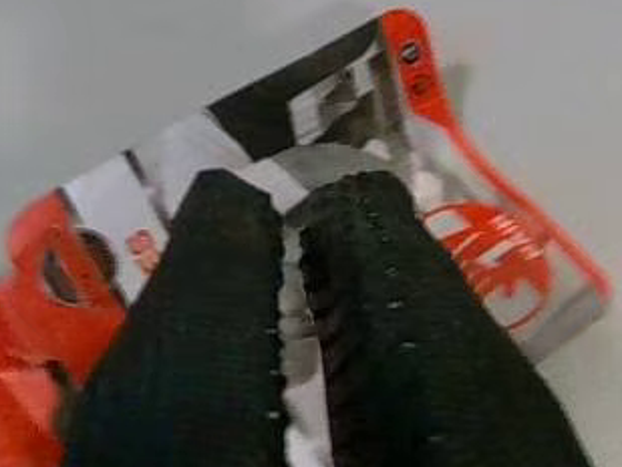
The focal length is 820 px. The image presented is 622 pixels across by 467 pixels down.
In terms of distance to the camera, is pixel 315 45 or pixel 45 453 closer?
pixel 45 453

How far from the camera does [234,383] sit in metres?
0.063

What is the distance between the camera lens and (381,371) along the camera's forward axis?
2.76 inches

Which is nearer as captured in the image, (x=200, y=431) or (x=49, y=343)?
(x=200, y=431)

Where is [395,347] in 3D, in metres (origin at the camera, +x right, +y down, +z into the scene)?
(0.007, 0.009, 0.070)

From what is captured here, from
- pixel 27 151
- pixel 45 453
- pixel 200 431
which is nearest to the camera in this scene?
pixel 200 431

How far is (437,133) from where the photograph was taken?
0.145 meters

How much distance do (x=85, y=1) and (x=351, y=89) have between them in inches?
2.78

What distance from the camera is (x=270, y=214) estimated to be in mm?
90

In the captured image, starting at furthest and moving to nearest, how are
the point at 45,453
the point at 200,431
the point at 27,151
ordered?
1. the point at 27,151
2. the point at 45,453
3. the point at 200,431

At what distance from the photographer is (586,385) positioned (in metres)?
0.133

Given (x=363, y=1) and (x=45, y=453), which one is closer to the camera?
(x=45, y=453)

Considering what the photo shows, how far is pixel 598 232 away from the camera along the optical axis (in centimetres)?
14.4

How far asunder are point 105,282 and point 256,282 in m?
0.055

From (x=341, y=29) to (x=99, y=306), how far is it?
0.079 m

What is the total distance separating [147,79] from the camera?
0.161 metres

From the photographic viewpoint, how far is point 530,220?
0.140 meters

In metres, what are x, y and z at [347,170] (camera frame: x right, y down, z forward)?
(0.006, -0.011, 0.136)

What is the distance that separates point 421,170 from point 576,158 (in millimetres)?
31

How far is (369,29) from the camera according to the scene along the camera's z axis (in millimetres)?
139

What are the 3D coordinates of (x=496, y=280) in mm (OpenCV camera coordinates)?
(30, 7, 135)
